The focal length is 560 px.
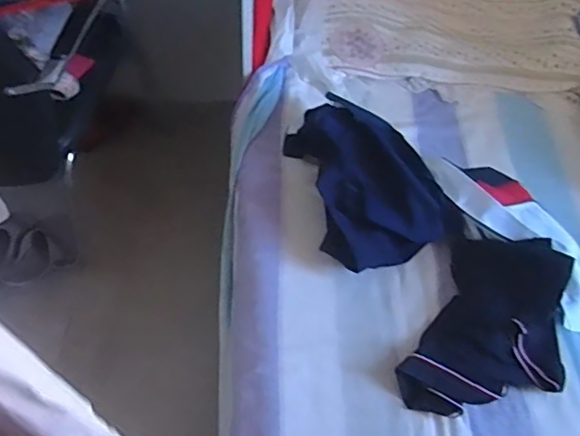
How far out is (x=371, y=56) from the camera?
1307 mm

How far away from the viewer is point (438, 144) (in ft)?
3.996

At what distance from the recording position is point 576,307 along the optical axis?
2.934ft

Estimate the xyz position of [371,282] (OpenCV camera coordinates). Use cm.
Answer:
(14.8, 11.6, 99.9)

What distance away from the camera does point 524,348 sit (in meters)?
0.871

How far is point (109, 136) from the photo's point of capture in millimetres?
1565

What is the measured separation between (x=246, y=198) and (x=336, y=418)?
0.484m

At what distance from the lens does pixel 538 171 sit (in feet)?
3.873

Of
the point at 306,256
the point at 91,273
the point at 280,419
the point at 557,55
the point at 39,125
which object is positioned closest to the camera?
the point at 280,419

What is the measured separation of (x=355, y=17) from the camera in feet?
4.353

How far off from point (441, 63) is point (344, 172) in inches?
18.26

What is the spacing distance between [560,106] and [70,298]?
1.285 m

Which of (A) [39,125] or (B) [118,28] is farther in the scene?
(B) [118,28]

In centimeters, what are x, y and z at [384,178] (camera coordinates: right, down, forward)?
(16.8, -7.0, 98.6)

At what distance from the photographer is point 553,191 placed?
1.159m

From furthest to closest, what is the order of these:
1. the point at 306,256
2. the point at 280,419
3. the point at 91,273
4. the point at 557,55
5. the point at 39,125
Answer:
the point at 91,273
the point at 557,55
the point at 39,125
the point at 306,256
the point at 280,419

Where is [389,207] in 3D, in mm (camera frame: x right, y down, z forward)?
(177, -19, 976)

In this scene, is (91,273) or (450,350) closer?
(450,350)

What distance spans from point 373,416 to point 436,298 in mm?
246

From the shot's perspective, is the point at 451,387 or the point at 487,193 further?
the point at 487,193

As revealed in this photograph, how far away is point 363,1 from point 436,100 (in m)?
0.304

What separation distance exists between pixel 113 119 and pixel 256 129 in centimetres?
57.2

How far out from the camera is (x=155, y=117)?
1.548m
